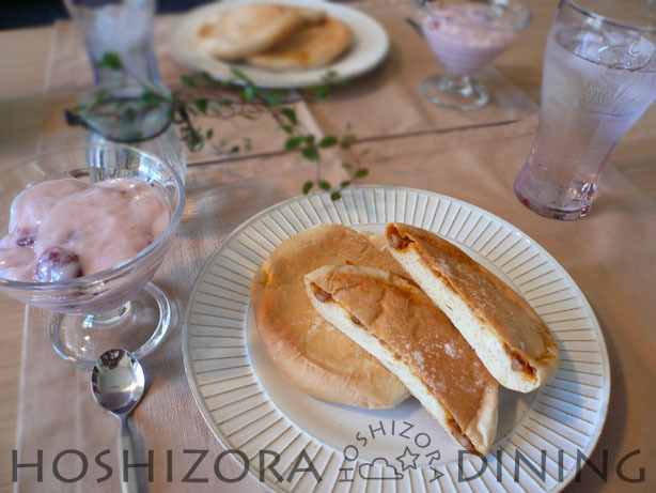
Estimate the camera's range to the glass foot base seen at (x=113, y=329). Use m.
0.367m

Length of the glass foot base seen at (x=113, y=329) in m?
0.069m

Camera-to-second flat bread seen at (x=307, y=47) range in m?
0.583m

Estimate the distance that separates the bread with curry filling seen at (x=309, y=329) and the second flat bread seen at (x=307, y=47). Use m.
0.327m

